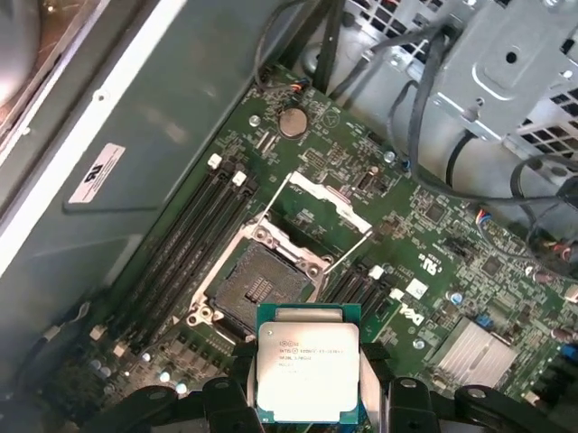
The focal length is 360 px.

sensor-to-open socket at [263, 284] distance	26.2 centimetres
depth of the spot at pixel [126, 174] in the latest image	17.8 centimetres
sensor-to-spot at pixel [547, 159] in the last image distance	25.6 centimetres
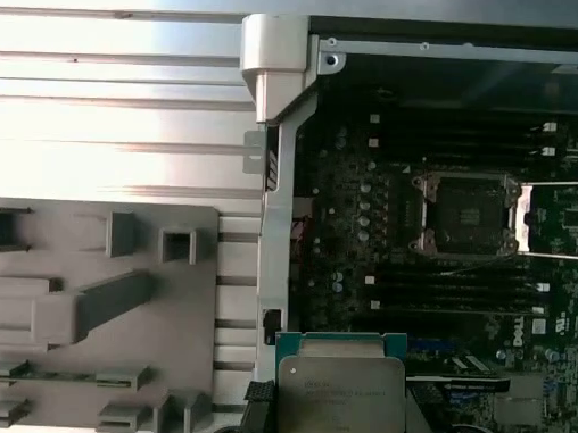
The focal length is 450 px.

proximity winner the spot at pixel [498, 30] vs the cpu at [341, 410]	the cpu at [341, 410]
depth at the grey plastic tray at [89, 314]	29.4 centimetres
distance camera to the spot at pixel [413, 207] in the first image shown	26.3 centimetres
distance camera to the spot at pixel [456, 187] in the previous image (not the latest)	27.6 centimetres
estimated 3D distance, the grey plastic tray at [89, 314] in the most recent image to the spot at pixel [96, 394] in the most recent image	16.4 centimetres
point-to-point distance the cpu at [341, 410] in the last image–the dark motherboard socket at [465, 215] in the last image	28.4 centimetres
